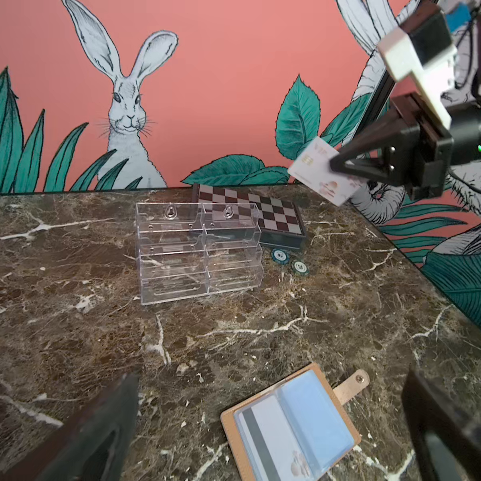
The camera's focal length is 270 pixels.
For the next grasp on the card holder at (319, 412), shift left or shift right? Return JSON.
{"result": "right"}
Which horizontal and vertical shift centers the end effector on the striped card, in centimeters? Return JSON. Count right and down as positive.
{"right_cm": -0.4, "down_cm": 25.3}
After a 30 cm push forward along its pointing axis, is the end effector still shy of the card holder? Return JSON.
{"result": false}
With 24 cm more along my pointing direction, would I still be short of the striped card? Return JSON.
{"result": false}
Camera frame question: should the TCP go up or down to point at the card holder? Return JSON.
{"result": "down"}
